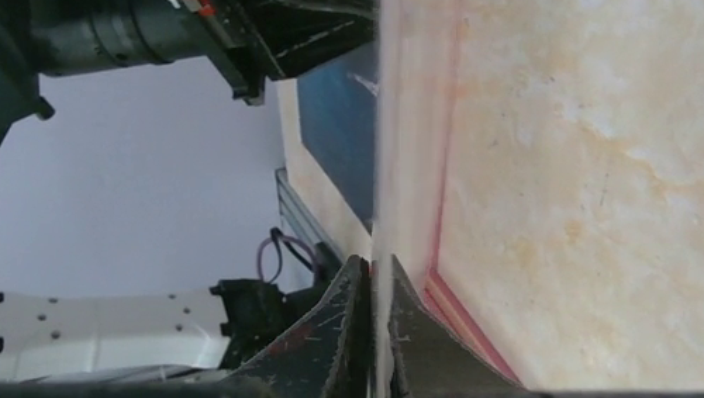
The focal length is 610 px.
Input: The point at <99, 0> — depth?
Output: 31.6 cm
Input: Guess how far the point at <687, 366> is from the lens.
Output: 23.3 cm
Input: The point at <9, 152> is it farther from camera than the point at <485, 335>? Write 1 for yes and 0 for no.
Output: 1
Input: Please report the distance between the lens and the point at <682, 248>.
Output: 22.2 cm
